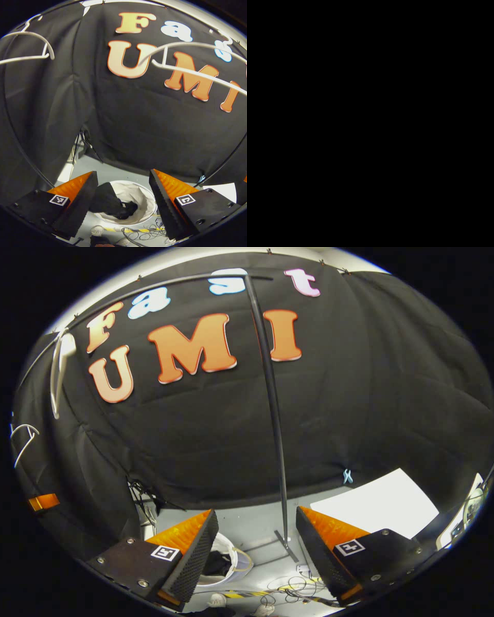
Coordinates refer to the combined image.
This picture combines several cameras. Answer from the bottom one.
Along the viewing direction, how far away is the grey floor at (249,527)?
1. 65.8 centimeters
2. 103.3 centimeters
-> 2. 103.3 centimeters
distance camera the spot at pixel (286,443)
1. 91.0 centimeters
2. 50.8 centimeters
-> 1. 91.0 centimeters
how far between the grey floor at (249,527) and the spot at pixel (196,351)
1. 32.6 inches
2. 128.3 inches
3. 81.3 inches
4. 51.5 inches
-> 4. 51.5 inches
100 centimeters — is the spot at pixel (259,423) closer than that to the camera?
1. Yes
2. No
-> 1. Yes
